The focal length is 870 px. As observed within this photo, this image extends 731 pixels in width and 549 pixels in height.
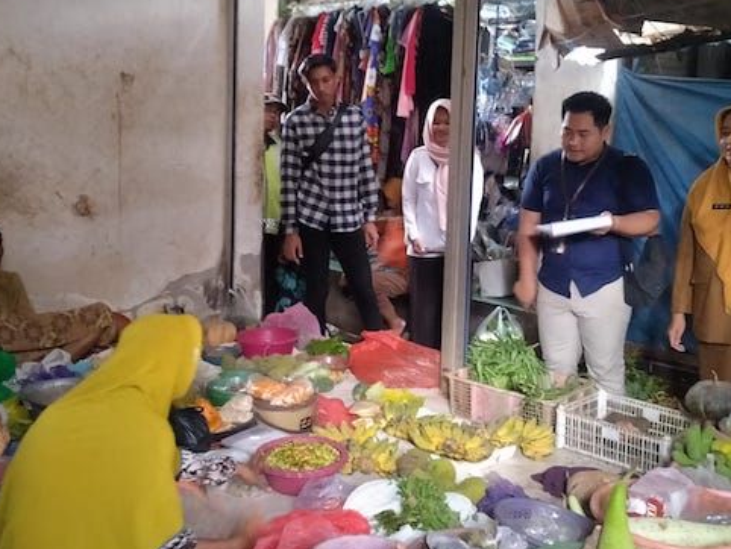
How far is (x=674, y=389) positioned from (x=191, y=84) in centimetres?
356

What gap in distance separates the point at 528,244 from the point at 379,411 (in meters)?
1.14

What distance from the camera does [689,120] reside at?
15.5 ft

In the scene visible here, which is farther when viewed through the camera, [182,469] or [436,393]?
[436,393]

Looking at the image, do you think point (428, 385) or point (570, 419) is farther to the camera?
point (428, 385)

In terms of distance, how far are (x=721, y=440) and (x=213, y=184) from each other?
3.82 metres

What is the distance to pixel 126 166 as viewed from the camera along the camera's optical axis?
18.3 ft

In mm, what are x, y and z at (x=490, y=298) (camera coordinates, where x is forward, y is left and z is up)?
(5446, -781, -146)

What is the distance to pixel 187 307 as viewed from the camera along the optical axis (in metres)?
6.10

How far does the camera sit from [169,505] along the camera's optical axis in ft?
8.14

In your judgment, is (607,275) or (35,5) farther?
(35,5)

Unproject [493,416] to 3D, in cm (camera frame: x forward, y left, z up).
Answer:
(433, -63, -70)

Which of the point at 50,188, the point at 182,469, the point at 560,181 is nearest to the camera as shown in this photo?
the point at 182,469

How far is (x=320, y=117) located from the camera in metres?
5.52

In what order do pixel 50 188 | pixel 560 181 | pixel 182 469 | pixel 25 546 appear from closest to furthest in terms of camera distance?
1. pixel 25 546
2. pixel 182 469
3. pixel 560 181
4. pixel 50 188

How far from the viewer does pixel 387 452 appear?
3.75 meters

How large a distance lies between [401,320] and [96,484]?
3945 millimetres

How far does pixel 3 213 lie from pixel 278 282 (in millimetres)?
2076

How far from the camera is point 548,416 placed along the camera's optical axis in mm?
4082

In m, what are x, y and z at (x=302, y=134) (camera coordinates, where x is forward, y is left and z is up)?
(5.55, 0.40, 0.90)

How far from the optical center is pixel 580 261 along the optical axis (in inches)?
166

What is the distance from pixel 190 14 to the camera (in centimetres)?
570

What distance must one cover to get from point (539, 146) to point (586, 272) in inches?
54.9
